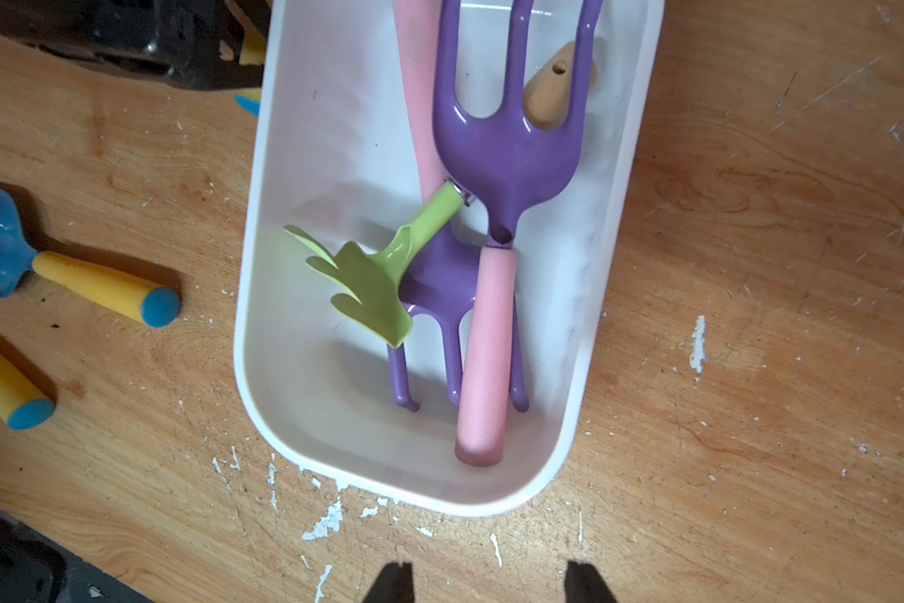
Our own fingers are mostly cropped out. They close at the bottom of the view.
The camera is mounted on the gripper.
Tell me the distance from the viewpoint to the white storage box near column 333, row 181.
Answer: 23.7cm
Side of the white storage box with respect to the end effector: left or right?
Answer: Left
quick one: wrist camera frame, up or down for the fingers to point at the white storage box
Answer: Up
